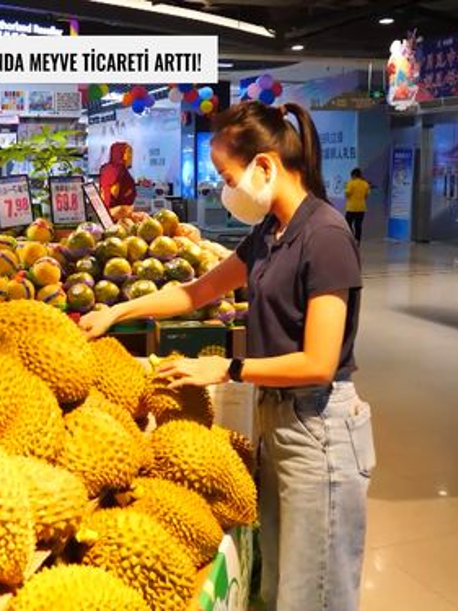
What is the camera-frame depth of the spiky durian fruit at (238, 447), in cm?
207.6
